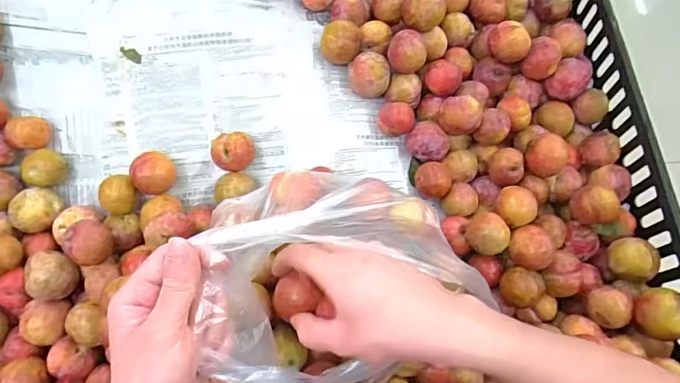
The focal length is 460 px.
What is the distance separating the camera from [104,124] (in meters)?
0.507

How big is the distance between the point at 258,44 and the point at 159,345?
349mm

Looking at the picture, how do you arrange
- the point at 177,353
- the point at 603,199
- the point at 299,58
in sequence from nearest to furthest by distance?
the point at 177,353 < the point at 603,199 < the point at 299,58

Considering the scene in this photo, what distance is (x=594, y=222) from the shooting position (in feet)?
1.592

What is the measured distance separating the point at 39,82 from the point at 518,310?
580mm

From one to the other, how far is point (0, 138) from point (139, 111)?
0.470ft

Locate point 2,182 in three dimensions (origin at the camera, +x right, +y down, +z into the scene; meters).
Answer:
(-0.357, -0.010, 0.484)

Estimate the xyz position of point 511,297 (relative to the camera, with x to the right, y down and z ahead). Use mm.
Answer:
(176, 109, 469)

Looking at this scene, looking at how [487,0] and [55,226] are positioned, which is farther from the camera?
[487,0]

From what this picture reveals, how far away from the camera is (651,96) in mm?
2363

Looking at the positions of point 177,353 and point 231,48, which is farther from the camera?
point 231,48

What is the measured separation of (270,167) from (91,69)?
222 mm

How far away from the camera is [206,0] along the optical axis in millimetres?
500

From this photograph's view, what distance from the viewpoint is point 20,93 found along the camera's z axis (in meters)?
0.510

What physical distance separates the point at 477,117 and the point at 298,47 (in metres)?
0.216

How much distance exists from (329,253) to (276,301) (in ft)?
0.257

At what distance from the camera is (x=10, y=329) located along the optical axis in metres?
0.473

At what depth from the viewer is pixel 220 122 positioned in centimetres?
50.6

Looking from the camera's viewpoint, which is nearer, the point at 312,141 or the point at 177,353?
the point at 177,353

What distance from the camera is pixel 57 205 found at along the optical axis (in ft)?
1.628

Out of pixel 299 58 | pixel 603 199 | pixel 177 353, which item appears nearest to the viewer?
pixel 177 353

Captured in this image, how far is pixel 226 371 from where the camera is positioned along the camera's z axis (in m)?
0.297

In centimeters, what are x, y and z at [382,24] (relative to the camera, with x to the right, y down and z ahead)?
(5.0, -19.5, 53.3)
